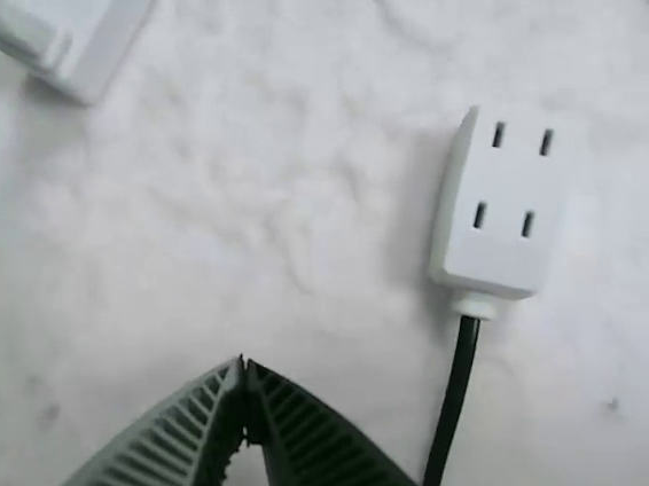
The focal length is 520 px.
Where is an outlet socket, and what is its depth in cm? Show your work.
Location: (494, 206)
Edges: (483, 293), (513, 122)
Size in the image = sqrt((513 - 483)^2 + (293 - 122)^2) = 174 px
Physical size: about 4.0 cm
Depth = focal length * physical size / size in the image = 520 * 4.0 / 174 = 12.0 cm
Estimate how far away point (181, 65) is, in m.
0.147
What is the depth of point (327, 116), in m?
0.139
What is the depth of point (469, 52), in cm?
13.3
